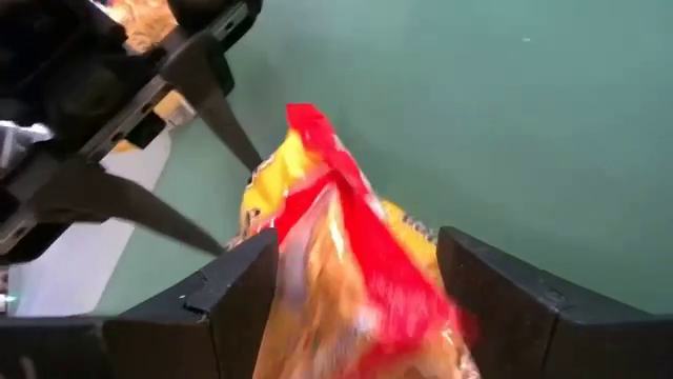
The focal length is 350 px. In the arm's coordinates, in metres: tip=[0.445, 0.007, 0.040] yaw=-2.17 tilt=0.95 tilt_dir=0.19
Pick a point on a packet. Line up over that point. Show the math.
Packet: at (334, 219)
Spot straight below the gripper: (368, 248)
Offset right in the picture ≈ -0.008 m
Offset up in the picture ≈ 0.009 m
Picture right, in the arm's axes = (cos(yaw), sin(yaw)) = (cos(-2.17), sin(-2.17)) = (-0.564, -0.826)
Picture up, in the arm's axes = (-sin(yaw), cos(yaw)) = (0.826, -0.564)
Move = offset right × picture right + offset up × picture up = -0.008 × (-0.564, -0.826) + 0.009 × (0.826, -0.564) = (0.012, 0.002) m
Goal = tip + move = (0.445, 0.007) + (0.012, 0.002) = (0.457, 0.009) m
Distance to move = √(0.012² + 0.002²) = 0.012 m
Lined up already (within 0.02 m)? 0.012 < 0.02, so yes
